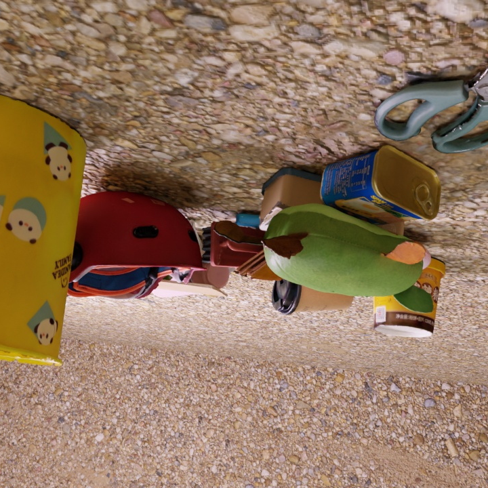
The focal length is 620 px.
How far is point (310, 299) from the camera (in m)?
1.081
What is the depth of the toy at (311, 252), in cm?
66.6
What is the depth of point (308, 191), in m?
0.726
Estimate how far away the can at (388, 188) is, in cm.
66.4
